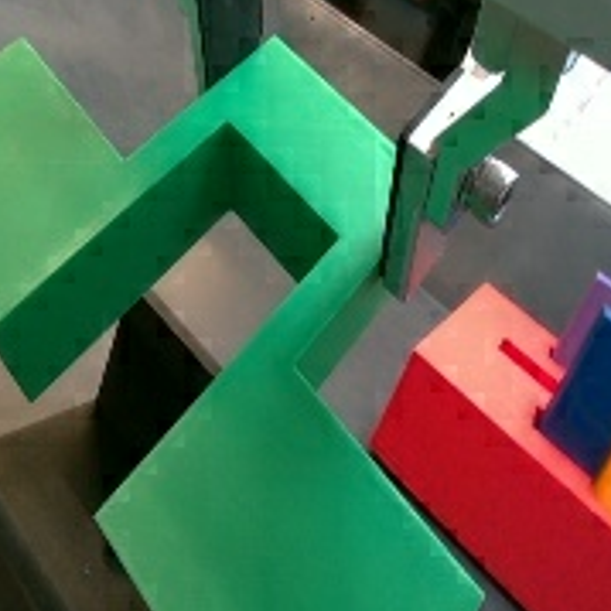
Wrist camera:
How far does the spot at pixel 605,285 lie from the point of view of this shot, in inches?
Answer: Estimated at 14.9 inches.
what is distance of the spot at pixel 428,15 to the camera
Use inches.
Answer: The depth is 100.2 inches.
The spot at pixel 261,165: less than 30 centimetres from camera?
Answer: yes
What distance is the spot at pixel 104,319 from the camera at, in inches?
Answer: Maybe 5.8 inches.
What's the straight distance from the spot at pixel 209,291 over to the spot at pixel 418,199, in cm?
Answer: Close to 23.3 centimetres.
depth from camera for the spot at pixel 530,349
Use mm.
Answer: It's roughly 388 millimetres from the lens.
